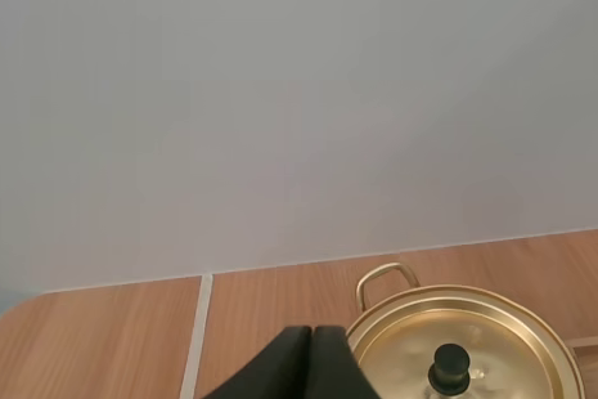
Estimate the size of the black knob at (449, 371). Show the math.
Actual size ≈ 3.4 cm
Edges: (449, 344), (449, 394)
Size in pixels = 394 - 344 = 50 px
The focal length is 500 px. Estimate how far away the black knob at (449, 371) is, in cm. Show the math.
Distance from the camera = focal length * actual size / size in pixels = 500 * 3.4 / 50 = 34.0 cm
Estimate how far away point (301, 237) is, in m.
0.523
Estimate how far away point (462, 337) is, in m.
0.371
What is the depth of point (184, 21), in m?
0.367
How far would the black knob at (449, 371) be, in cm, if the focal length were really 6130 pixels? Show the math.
Distance from the camera = focal length * actual size / size in pixels = 6130 * 3.4 / 50 = 416.8 cm
